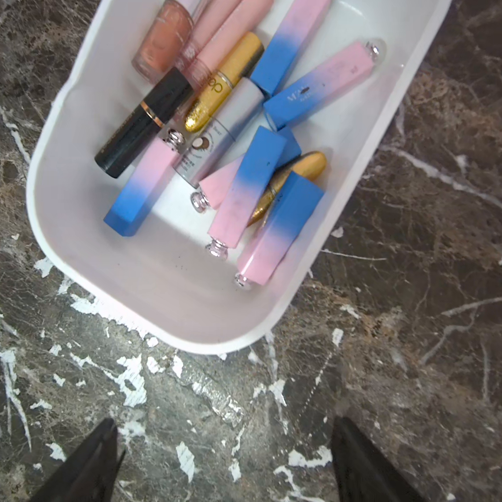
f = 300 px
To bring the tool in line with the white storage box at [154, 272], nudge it left.
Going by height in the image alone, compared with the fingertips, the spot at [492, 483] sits lower.
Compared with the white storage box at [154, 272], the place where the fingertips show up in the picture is lower.
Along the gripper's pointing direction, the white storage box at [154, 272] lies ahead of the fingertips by 4.9 inches.
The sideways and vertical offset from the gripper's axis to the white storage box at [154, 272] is 2.1 inches to the left and 1.2 inches down.
